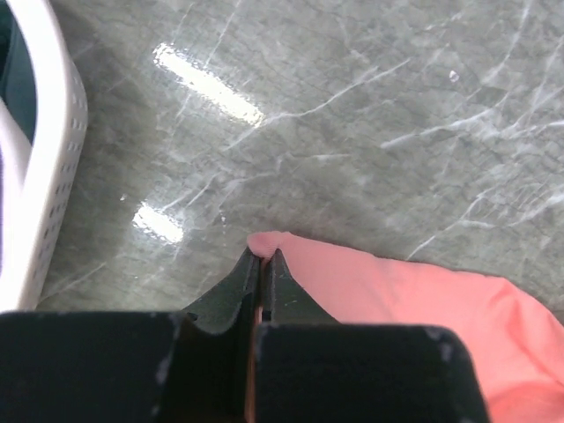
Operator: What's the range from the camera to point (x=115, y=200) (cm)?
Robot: approximately 21.3 cm
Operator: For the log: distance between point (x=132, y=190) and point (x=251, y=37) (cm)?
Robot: approximately 11.8 cm
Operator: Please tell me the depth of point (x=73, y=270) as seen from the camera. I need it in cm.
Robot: approximately 21.8 cm
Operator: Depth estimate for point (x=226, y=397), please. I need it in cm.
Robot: approximately 6.3 cm
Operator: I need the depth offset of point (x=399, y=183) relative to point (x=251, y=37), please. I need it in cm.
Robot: approximately 3.2 cm
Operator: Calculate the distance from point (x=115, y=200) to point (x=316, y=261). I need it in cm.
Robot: approximately 13.6 cm
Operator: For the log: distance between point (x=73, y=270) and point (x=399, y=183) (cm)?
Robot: approximately 22.2 cm
